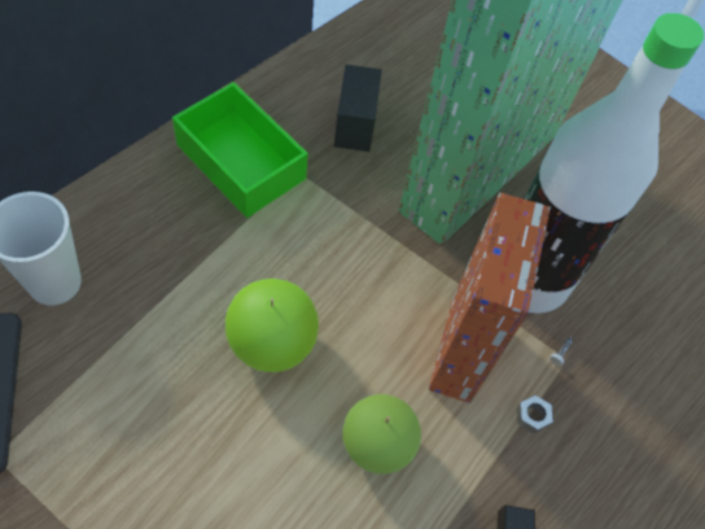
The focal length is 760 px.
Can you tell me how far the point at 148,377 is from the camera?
0.64m

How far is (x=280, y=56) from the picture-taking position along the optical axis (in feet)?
2.78

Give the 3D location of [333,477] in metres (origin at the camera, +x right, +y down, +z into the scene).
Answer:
(-0.015, 0.173, 0.616)

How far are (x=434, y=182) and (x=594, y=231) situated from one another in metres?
0.15

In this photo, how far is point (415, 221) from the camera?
744 millimetres

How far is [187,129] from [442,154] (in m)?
0.25

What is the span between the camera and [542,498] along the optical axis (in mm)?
624

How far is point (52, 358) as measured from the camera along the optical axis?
64.5 centimetres

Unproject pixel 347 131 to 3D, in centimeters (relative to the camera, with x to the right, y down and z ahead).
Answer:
(-0.5, -13.3, 76.7)

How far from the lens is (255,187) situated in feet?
2.31

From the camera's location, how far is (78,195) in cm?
73.2

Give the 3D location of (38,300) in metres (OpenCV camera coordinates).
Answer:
(-0.279, 0.031, 0.664)

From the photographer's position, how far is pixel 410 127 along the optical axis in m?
0.81

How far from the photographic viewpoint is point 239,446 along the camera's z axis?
621 millimetres
